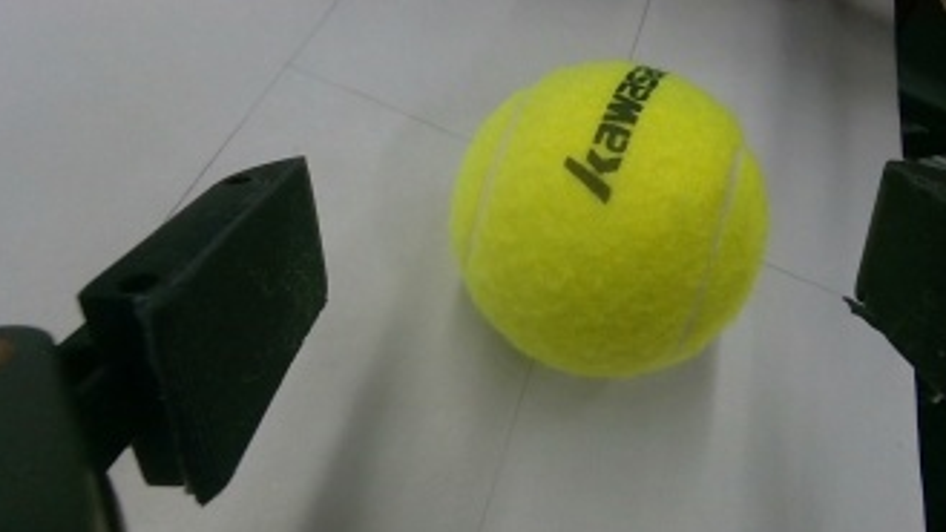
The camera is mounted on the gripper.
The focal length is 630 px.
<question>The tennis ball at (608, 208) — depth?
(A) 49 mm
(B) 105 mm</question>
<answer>(B) 105 mm</answer>
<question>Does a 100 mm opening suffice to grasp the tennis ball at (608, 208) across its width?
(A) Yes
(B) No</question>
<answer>(A) Yes</answer>
